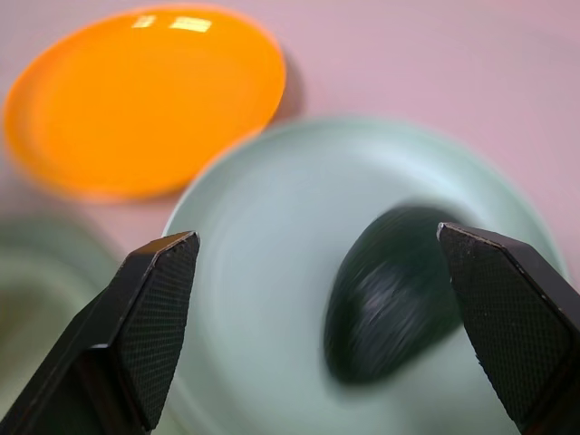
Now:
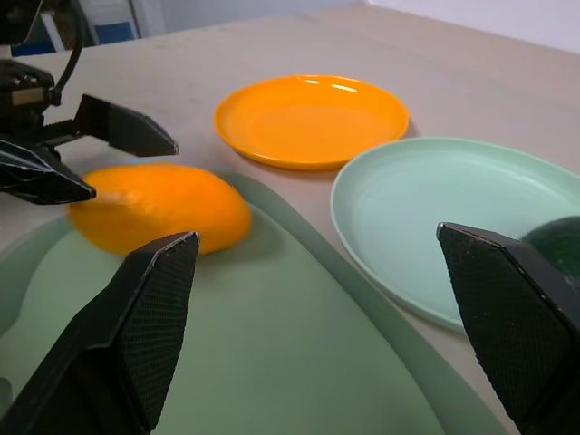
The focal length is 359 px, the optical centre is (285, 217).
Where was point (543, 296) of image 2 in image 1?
on the gripper
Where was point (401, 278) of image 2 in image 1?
[262, 362]
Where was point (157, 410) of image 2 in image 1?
on the gripper
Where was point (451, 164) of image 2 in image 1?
[339, 147]
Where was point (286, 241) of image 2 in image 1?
hidden
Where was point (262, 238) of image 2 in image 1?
hidden
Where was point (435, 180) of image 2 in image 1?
[317, 179]
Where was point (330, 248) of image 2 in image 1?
hidden
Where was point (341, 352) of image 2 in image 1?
out of view
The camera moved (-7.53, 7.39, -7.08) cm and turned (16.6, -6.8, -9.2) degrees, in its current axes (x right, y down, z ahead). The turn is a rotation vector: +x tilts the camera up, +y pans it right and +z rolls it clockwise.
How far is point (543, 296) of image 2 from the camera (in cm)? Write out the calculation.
Match in image 1: it moves with the camera, so can't triangulate
Depth ≈ 6.3 cm
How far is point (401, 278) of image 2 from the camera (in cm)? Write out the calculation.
Match in image 1: (262, 362)
Lens distortion: small
With the camera's turn undone = (262, 362) rotated by (-16.6, 6.8, 9.2) degrees = (268, 499)
Parallax in y = 499 - 278 = 221 px
Pixels from centre = 499 - 217 = 282 px
Depth = (focal length · move down - pixels from centre · move ahead) / parallax = (359 · 7.39 - 282 · (-7.08)) / 221 = (2653.01 - (-1996.56)) / 221 = 4649.57 / 221 = 21.0 cm
